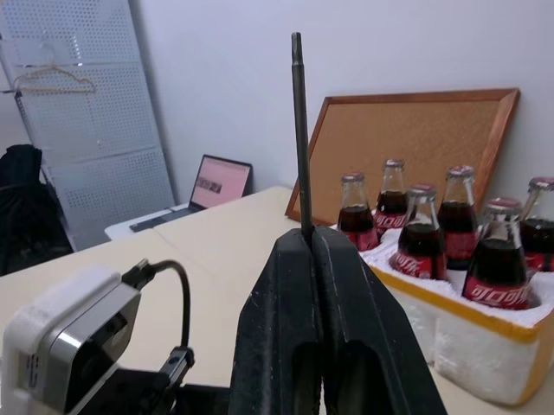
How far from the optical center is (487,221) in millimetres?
299

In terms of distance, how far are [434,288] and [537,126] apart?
33.0cm

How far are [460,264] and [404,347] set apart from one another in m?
0.352

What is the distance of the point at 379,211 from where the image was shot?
451 millimetres

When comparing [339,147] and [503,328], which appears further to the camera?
[339,147]

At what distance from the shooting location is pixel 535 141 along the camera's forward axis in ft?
1.575

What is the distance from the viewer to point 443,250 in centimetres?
33.7

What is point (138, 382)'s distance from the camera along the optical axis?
6.59 inches

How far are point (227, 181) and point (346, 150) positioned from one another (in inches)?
21.42

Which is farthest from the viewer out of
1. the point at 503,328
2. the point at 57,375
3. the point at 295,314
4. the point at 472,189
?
the point at 472,189

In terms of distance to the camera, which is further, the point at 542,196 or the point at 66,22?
the point at 66,22

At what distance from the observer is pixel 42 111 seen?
1220 mm

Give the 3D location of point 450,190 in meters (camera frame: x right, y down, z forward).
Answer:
(0.193, -0.018, 0.369)

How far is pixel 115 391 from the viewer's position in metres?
0.161

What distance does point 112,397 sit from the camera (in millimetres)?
158

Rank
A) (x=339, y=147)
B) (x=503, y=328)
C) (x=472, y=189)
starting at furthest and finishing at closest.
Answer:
(x=339, y=147) > (x=472, y=189) > (x=503, y=328)

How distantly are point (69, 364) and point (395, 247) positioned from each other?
0.342 meters

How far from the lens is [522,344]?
274 millimetres

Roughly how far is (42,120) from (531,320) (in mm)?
1474

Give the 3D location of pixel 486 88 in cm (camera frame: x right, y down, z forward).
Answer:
(32.3, -17.9, 50.9)

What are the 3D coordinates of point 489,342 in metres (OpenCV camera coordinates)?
(0.187, 0.117, 0.291)

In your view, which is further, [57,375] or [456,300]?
[456,300]

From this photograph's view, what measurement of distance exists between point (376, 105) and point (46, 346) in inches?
24.90
